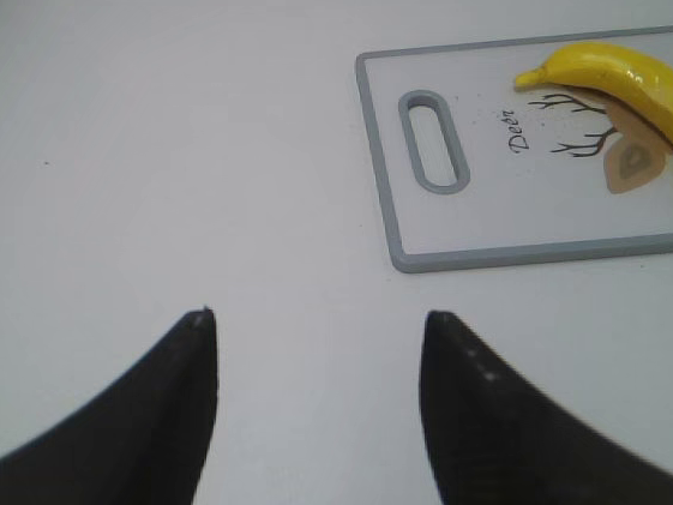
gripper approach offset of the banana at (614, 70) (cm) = 36.4
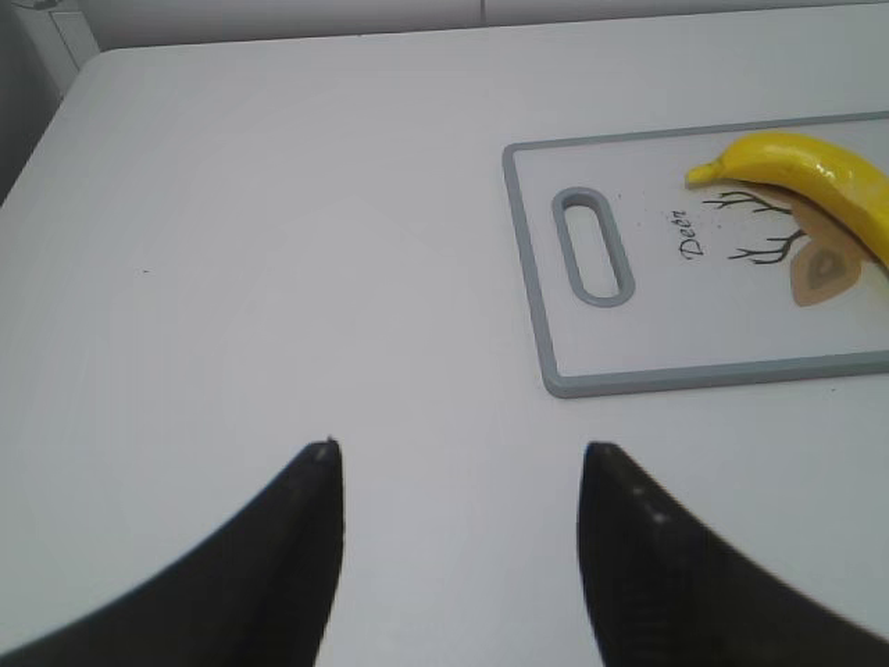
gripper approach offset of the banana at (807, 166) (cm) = 36.3
